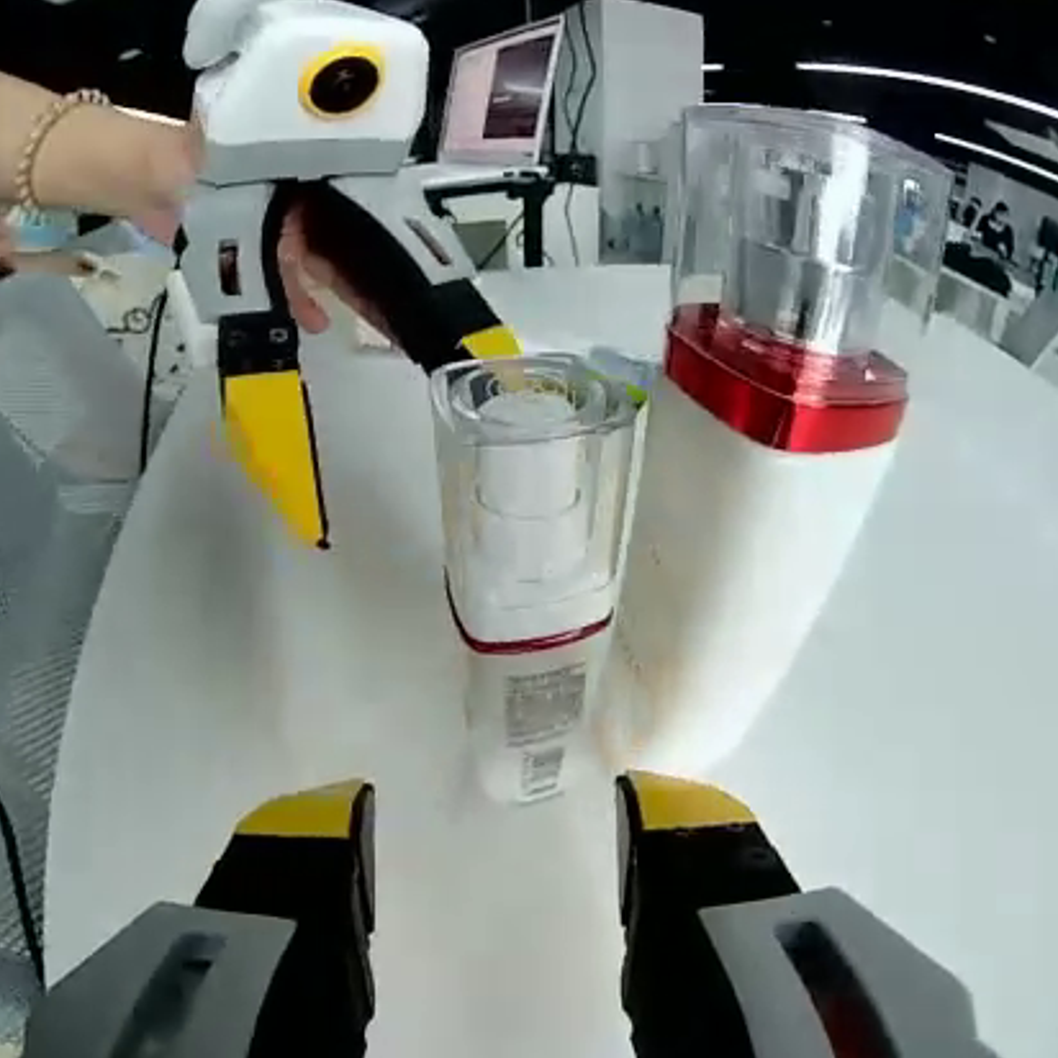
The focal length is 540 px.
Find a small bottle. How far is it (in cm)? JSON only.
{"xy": [535, 430], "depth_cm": 6.9}
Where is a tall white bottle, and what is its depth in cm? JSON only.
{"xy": [774, 414], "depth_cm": 6.9}
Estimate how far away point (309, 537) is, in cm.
13.1
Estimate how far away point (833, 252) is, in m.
0.057
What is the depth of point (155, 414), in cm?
36.1
